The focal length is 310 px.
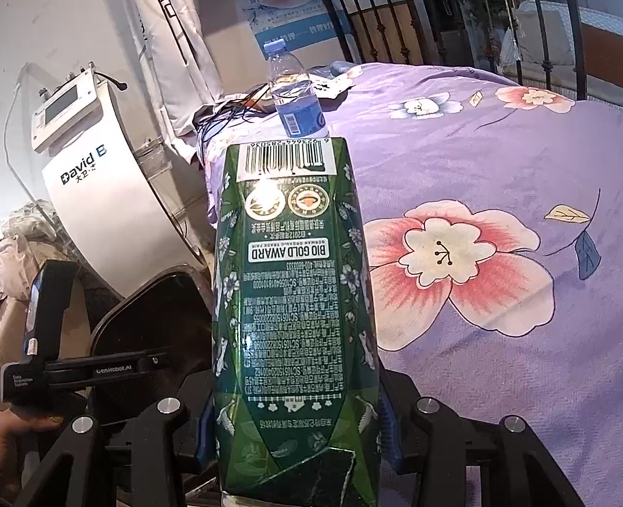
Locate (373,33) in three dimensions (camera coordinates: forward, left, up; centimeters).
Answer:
(115.9, -30.2, 105.3)

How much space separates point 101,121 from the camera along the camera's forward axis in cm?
79.7

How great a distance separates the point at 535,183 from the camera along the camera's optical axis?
0.24 meters

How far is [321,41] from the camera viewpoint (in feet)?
4.44

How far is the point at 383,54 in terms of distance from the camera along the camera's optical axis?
1.20 meters

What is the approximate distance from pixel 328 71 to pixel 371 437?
3.971ft

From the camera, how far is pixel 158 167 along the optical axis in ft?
3.25

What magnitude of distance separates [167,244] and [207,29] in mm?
1029

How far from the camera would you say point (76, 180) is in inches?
30.96

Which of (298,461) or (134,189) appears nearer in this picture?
(298,461)

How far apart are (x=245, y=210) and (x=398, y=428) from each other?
0.07 m

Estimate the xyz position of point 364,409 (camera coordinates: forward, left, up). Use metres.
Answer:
(0.068, -0.013, -0.038)

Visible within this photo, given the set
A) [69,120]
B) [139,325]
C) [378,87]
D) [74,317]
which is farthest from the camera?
[74,317]

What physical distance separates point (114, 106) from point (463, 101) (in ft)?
3.57

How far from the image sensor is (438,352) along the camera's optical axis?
6.01 inches

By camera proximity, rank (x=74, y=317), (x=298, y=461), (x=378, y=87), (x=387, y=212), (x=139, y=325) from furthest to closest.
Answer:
(x=74, y=317) > (x=378, y=87) > (x=139, y=325) > (x=387, y=212) > (x=298, y=461)

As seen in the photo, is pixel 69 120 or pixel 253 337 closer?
pixel 253 337

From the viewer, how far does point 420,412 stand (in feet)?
0.22

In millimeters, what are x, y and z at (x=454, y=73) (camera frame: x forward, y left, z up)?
(553, -326, 416)

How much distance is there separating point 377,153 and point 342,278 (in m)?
0.34

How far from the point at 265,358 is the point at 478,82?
690 millimetres

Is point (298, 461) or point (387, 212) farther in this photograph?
point (387, 212)

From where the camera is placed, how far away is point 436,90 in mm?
526
